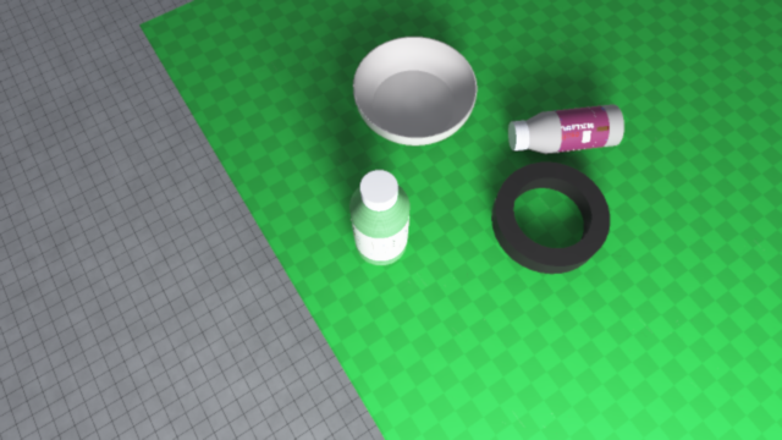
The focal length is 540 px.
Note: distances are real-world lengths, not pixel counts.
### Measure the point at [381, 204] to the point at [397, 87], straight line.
23 centimeters.

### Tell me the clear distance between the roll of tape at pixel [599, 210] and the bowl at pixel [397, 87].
7 centimeters.

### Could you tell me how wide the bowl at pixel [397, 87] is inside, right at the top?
13 centimeters.

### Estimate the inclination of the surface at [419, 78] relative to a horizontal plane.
0°.

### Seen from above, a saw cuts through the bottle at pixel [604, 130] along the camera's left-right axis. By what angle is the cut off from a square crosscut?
82°.

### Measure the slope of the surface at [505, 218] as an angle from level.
1°.

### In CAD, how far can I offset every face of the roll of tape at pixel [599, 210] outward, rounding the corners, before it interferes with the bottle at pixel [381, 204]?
9 centimeters.

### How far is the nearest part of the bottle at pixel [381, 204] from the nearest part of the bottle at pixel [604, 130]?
14 centimeters.

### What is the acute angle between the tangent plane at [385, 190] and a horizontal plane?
0°.

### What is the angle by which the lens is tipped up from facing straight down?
23°.

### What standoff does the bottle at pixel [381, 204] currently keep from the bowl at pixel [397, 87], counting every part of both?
7 centimeters.

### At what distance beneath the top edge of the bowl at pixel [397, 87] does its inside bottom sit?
3 centimeters.

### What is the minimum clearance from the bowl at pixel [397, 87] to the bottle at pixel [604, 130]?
4 centimeters.

